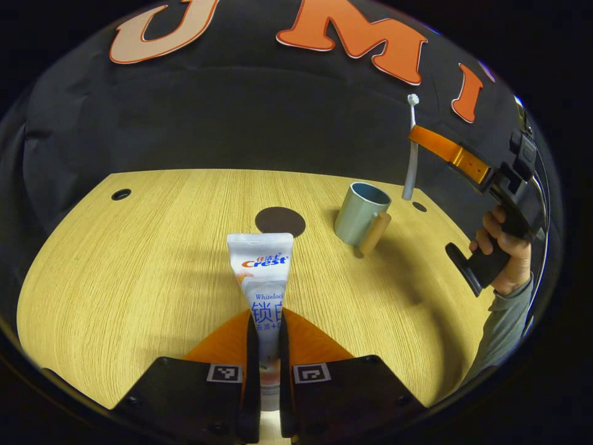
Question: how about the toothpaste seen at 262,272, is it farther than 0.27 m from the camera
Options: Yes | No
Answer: No

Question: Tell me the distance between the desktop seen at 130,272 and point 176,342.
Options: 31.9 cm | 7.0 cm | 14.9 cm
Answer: 14.9 cm

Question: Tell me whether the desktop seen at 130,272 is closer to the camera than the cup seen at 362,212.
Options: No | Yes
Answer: Yes

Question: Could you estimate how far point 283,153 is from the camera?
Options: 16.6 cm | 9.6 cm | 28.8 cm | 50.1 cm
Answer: 50.1 cm

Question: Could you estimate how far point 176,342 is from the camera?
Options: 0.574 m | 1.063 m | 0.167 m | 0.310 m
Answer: 0.167 m

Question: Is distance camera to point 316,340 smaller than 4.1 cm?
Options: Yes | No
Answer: No

